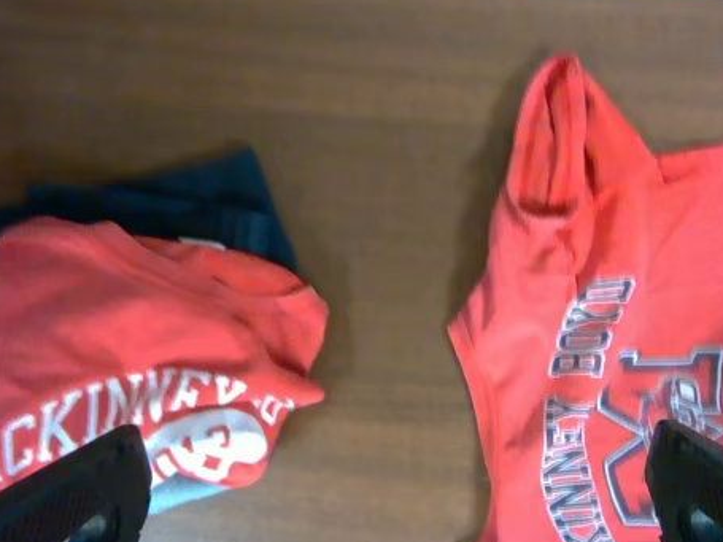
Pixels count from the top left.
Query: Would the gripper still be short of the dark garment @ (204,201) after advancing 60 centimetres in the direction it points? Answer in JSON.
Result: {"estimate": false}
Query: I need the approach-axis distance from the fingertips to the red shirt @ (688,298). Answer in centimetres. Answer in JSON.
Result: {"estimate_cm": 32.2}
Query: The red shirt @ (688,298) left of the gripper? Answer in JSON.
Result: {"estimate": false}
Query: In which lateral direction, left or right, does the dark garment @ (204,201) sit relative to the gripper? Answer in JSON.
Result: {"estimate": "left"}
